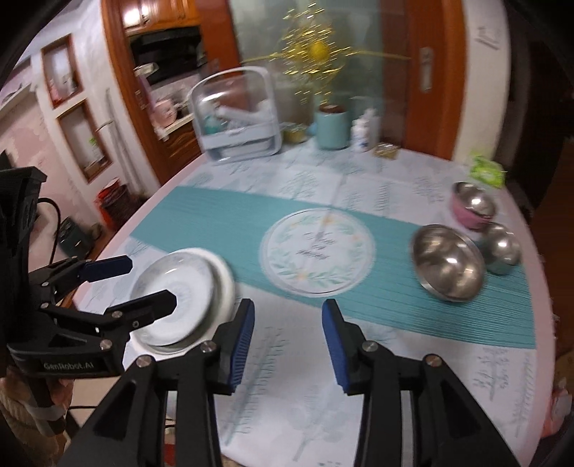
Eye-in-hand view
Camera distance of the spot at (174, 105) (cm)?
129.8 cm
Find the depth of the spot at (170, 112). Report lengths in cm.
121.9 cm
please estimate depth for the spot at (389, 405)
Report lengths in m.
0.051 m
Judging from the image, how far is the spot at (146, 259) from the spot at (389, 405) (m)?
0.524 m
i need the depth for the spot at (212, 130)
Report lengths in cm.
56.9 cm
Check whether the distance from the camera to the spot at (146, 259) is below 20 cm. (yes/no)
no
